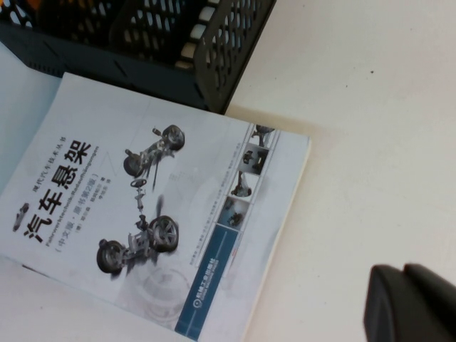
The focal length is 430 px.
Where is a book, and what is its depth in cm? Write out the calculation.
Location: (146, 202)
Endpoints: (109, 302), (179, 104)
Size in pixels = √((179 − 109)² + (302 − 104)²) = 210 px
Physical size ≈ 19.5 cm
Distance from the camera = focal length × physical size / size in pixels = 430 × 19.5 / 210 = 39.9 cm
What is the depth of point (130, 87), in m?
0.45
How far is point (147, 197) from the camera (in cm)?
40.3
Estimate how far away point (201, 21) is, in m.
0.50
